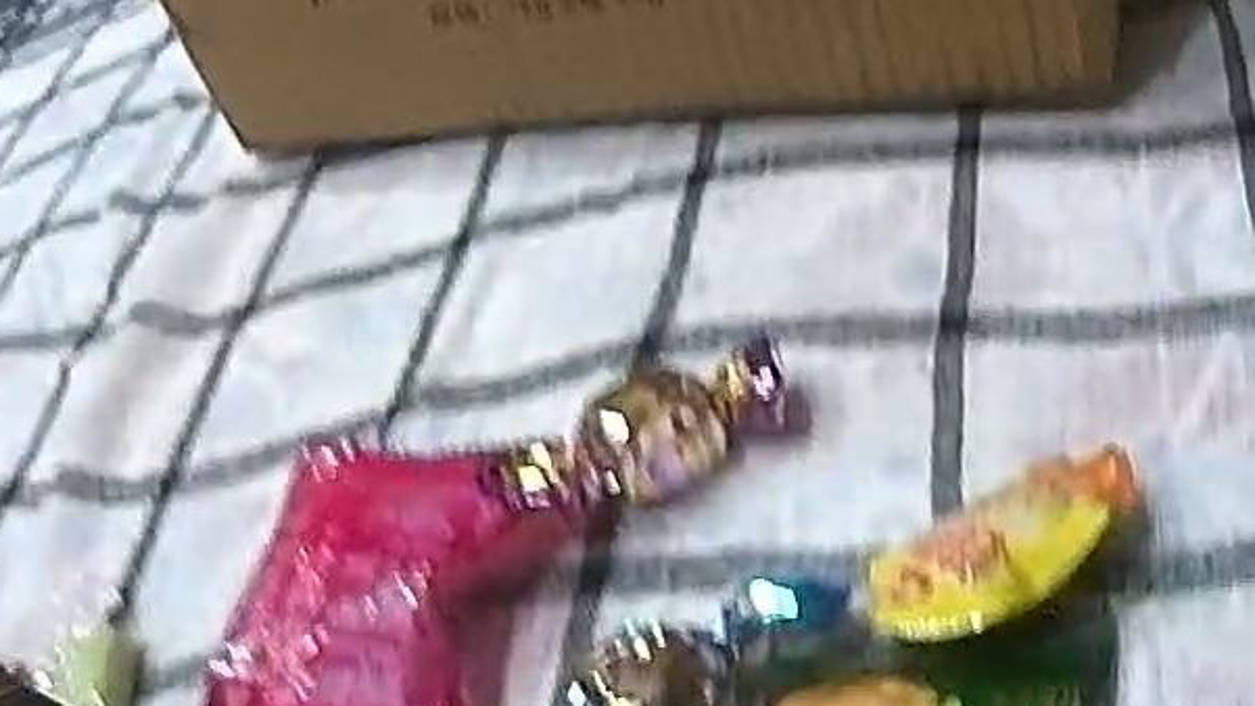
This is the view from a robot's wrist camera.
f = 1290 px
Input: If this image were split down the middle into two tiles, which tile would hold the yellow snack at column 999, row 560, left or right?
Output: right
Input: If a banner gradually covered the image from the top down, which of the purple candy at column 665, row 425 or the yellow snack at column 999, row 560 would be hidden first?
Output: the purple candy
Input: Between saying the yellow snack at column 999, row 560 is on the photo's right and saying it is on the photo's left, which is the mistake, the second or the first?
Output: the second
